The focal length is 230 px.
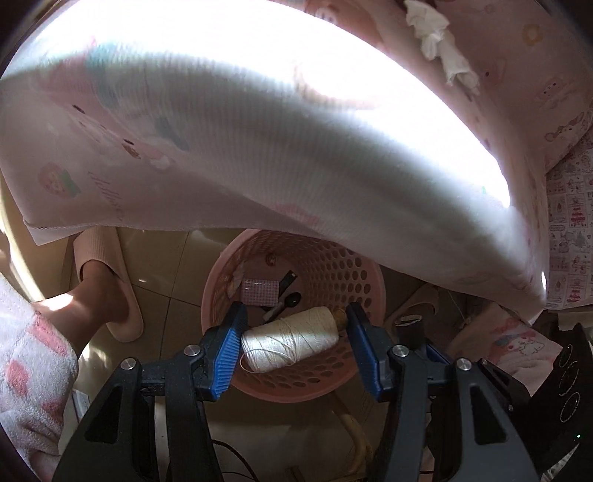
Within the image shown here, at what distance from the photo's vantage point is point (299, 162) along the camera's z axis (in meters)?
0.06

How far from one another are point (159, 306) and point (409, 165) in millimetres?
478

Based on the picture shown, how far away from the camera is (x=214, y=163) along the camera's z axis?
63 mm

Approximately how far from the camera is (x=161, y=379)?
0.06 metres

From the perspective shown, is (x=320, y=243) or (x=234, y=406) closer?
(x=320, y=243)

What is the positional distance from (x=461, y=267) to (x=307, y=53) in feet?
0.38

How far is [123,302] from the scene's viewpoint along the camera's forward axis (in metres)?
0.33

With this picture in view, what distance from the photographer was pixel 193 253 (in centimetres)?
42.3

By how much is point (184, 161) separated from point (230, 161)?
22mm

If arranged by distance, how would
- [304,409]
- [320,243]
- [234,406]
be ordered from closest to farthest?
[320,243] → [234,406] → [304,409]

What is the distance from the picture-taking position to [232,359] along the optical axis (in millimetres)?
88

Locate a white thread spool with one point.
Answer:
(291,339)

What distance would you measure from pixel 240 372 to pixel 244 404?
28.3 cm

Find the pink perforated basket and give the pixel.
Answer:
(230,270)

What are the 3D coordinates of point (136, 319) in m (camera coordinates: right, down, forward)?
(-0.312, 0.142, 0.353)

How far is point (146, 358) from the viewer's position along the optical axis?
0.37m

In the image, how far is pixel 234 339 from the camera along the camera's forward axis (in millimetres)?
95

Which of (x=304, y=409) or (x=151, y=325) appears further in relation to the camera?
(x=304, y=409)

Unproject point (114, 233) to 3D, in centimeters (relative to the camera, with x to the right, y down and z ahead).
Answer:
(-35.6, -2.7, 34.5)
